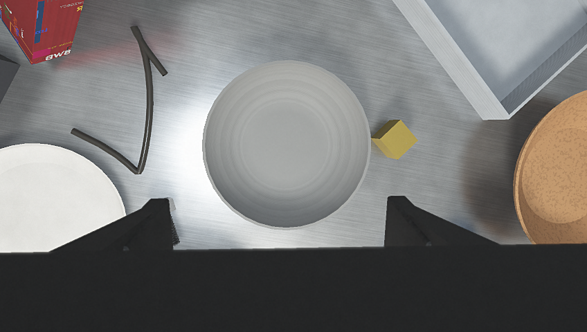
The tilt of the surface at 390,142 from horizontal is 1°.
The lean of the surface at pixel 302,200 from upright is 58°.
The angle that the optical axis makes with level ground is 80°.
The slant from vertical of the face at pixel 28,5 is 34°.
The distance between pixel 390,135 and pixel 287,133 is 0.111 m.
